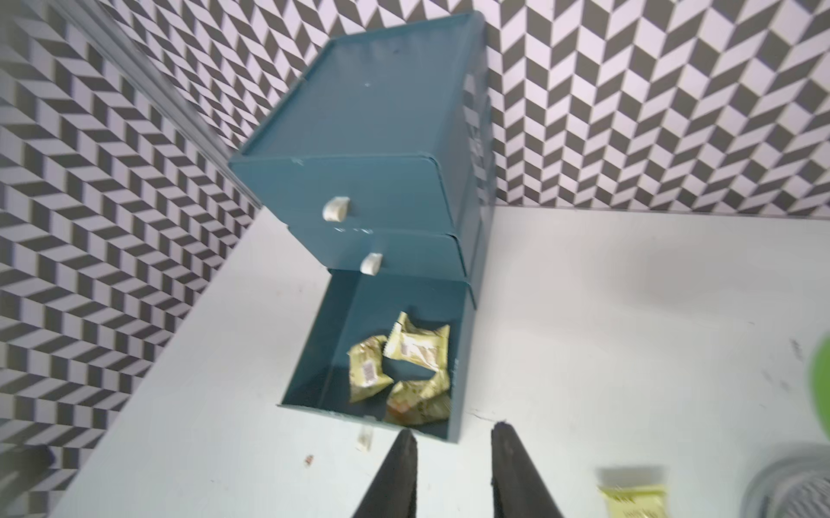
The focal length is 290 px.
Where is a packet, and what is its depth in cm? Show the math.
Position in the image: (367, 378)
Edge pixels: (363, 341), (372, 395)
Apparent size = √((372 - 363)² + (395 - 341)²) = 55 px
Actual size ≈ 6.1 cm
Depth = focal length × actual size / apparent size = 290 × 6.1 / 55 = 32.2 cm
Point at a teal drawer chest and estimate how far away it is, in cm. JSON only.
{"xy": [364, 160], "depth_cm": 19.6}
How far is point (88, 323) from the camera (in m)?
0.451
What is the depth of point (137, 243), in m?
0.492
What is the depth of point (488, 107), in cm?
35.1
